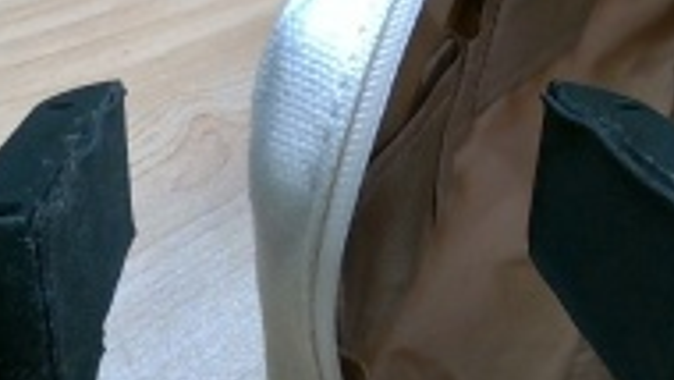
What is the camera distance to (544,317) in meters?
0.17

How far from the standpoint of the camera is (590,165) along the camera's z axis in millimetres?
95

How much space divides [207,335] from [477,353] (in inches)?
2.26

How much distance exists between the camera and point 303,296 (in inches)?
3.55

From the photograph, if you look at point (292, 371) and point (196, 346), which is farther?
point (196, 346)

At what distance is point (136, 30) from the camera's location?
22.3cm

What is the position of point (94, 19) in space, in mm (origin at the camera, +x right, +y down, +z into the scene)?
(-73, -51, 223)

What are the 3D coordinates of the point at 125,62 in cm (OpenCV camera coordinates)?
(-6.0, -3.6, 21.4)

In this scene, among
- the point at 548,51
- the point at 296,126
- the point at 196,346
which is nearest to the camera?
the point at 296,126

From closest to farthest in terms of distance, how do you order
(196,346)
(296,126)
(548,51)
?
(296,126), (196,346), (548,51)

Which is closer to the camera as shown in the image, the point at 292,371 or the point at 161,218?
the point at 292,371

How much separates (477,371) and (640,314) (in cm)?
8.0

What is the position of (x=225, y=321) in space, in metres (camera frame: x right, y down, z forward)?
(-0.025, 0.029, 0.170)

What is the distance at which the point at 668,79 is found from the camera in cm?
22.8

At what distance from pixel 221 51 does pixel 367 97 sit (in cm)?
14.7

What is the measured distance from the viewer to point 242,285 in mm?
176

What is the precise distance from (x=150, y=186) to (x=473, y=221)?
0.259 feet

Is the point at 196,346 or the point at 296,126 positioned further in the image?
the point at 196,346

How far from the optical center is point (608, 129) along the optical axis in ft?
0.31

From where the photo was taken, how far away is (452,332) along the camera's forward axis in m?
0.17

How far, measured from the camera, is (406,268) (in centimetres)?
16.5

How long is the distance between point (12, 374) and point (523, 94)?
0.526 feet
